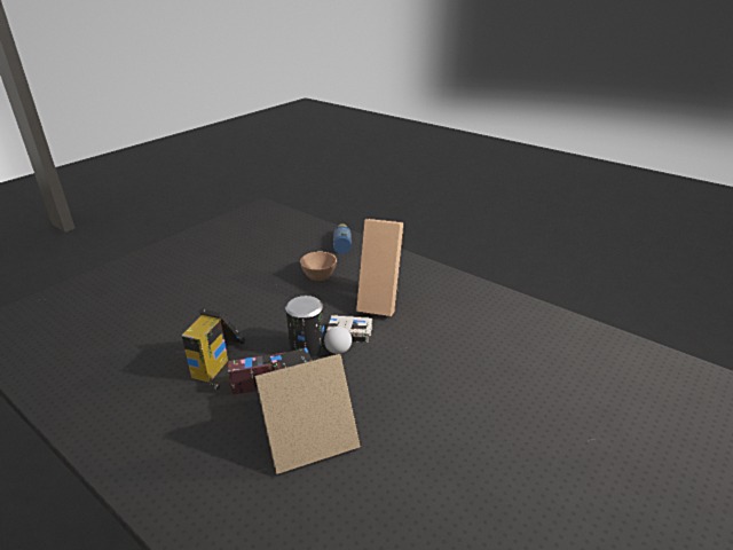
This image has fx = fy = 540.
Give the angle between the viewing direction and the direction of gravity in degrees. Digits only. 58
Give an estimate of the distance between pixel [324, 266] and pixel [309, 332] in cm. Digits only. 35.9
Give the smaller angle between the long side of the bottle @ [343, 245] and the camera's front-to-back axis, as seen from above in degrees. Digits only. 2
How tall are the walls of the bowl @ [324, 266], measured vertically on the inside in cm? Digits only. 3.7
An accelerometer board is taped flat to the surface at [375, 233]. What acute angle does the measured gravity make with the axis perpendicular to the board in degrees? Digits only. 67
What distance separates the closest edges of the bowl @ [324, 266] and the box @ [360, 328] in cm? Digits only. 17.1
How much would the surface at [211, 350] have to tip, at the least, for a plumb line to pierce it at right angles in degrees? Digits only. 90
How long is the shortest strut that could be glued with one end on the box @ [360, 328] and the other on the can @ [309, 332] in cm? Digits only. 1.1
